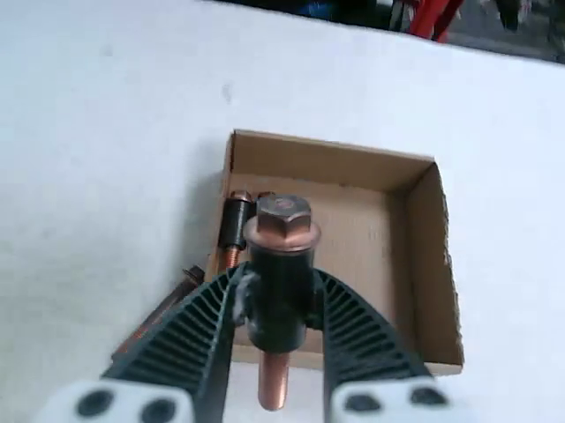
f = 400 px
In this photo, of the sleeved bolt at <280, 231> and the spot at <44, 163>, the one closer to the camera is the sleeved bolt at <280, 231>.
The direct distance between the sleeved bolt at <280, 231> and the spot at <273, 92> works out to 11.5 inches.
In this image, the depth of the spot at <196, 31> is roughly 15.6 inches.
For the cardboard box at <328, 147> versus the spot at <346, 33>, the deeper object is the spot at <346, 33>.
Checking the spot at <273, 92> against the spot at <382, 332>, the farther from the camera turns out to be the spot at <273, 92>.
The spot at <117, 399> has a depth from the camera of 2.9 inches.
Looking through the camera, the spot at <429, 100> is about 16.0 inches away.
